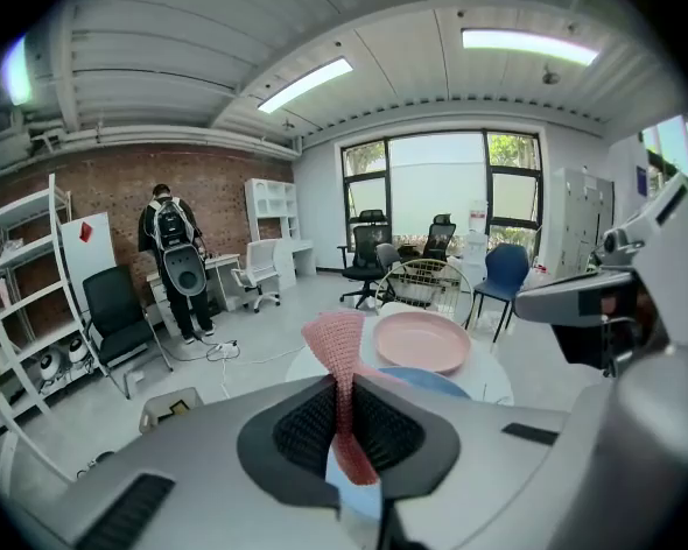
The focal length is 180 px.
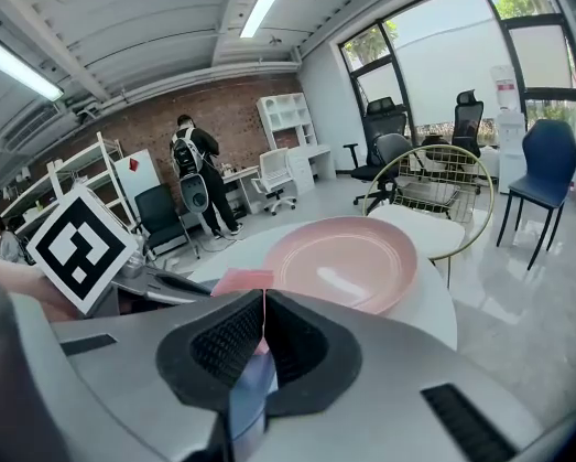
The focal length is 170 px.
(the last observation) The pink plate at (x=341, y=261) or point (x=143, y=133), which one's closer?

the pink plate at (x=341, y=261)

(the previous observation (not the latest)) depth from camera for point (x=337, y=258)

about 3.58 m

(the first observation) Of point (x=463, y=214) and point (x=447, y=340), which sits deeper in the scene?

point (x=463, y=214)

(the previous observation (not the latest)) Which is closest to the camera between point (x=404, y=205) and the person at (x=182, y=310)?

the person at (x=182, y=310)

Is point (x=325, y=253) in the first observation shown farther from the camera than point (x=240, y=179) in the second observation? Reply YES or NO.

YES

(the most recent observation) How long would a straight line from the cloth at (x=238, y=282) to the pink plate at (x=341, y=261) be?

about 0.19 m

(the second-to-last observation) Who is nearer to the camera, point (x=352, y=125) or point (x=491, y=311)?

point (x=491, y=311)

